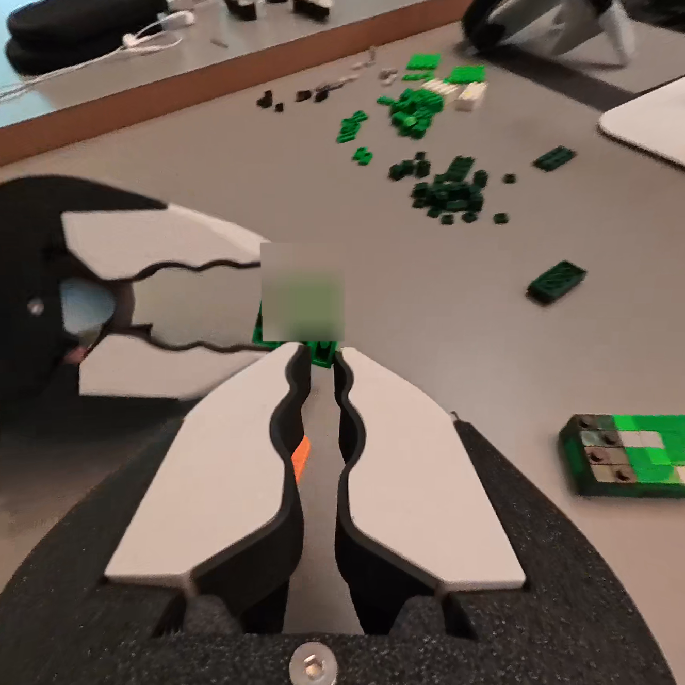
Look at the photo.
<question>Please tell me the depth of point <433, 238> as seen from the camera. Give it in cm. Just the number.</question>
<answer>30.7</answer>
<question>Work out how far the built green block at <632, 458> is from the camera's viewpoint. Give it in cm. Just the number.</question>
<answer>17.7</answer>
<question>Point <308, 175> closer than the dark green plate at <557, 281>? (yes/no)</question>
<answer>no</answer>
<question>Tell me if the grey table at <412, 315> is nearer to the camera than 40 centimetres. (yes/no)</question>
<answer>yes</answer>
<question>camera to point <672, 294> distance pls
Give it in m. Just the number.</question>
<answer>0.259</answer>
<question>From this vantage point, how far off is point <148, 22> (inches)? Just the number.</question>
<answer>21.4</answer>
